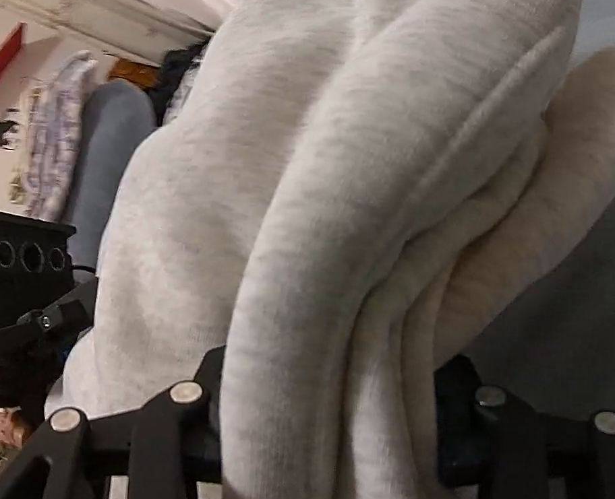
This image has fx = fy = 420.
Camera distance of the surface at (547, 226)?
Around 89 mm.

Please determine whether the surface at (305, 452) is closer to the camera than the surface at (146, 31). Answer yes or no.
Yes

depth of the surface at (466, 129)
Approximately 71 mm.

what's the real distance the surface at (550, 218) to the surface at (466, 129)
That's roughly 39 mm.

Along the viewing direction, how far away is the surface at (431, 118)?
Approximately 71 mm.

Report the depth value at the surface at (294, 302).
I'd estimate 75 mm.

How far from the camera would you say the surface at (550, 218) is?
Its depth is about 89 mm.

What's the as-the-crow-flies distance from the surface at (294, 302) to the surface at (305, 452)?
30 mm

